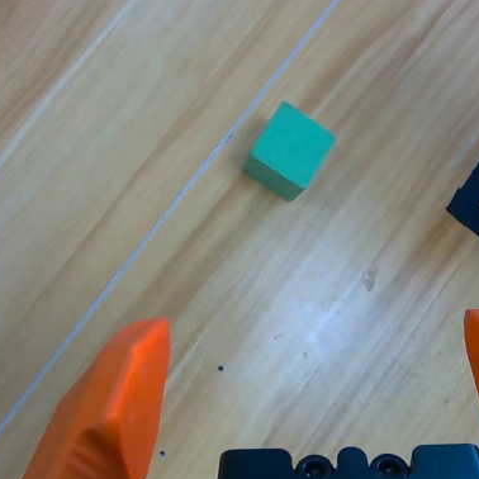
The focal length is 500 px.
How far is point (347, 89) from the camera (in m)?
0.352
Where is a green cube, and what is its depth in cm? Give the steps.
Position in the image: (284, 161)
Edges: (268, 188), (310, 117)
Size in pixels = sqrt((310 - 268)**2 + (188 - 117)**2) = 82 px
Actual size ~ 5.3 cm
Distance = focal length * actual size / size in pixels = 500 * 5.3 / 82 = 32.3 cm
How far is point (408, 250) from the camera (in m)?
0.362
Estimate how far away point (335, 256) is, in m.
0.351
